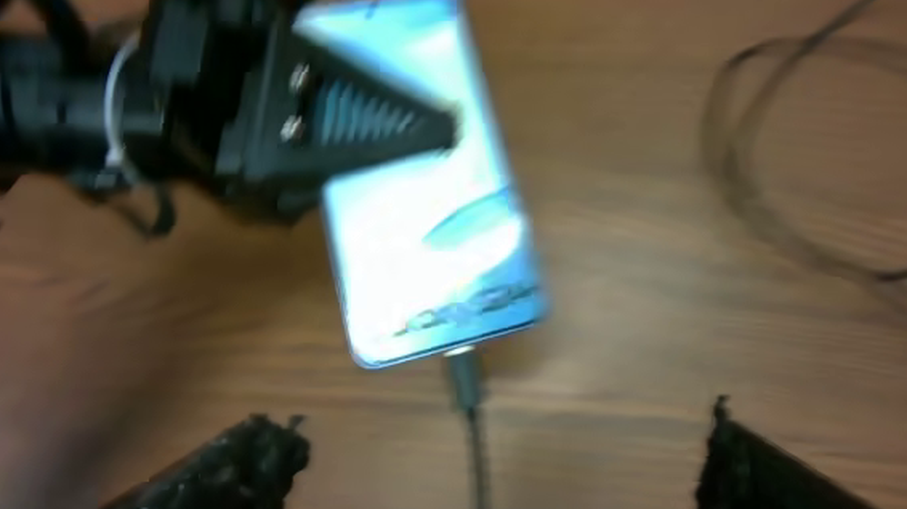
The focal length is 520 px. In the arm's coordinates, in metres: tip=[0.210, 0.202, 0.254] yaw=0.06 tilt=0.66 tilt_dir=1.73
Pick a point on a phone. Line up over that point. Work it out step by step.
Phone: at (428, 224)
Where the gripper would land: (535, 394)
Gap right in the image ≈ -0.037 m
Gap up in the image ≈ 0.069 m
Image right, in the arm's axes = (cos(yaw), sin(yaw)) = (cos(0.06), sin(0.06)) = (0.998, 0.060)
Image up, in the arm's axes = (-sin(yaw), cos(yaw)) = (-0.060, 0.998)
Move = gap right × image right + gap up × image up = -0.037 × (0.998, 0.060) + 0.069 × (-0.060, 0.998) = (-0.041, 0.067) m
New position = tip + move = (0.210, 0.202) + (-0.041, 0.067) = (0.169, 0.269) m
Distance to move = √((-0.041)² + 0.067²) = 0.079 m
Lined up before the move (within 0.02 m)? 0.079 ≥ 0.02, so no
